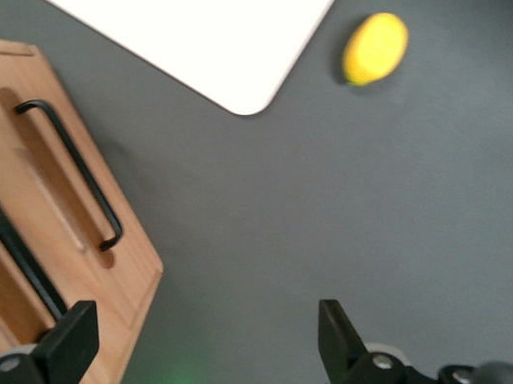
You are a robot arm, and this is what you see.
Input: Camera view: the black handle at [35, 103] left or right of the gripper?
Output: left
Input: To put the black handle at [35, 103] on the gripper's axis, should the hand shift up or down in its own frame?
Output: up
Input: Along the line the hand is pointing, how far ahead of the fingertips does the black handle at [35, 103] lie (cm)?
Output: 22.1
